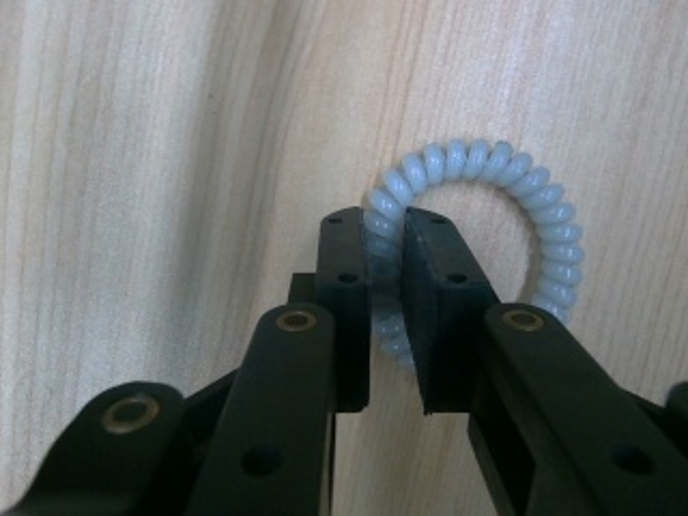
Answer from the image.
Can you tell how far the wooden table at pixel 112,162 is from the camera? 11.0cm.
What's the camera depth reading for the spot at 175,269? 11.2cm.
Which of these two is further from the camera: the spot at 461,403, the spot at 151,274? The spot at 151,274.
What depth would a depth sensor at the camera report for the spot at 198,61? 10.7cm.
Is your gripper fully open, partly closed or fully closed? Partly closed
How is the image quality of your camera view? The image is slightly soft and grainy, but the main things in it are still easy to make out.
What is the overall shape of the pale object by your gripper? A coiled ring
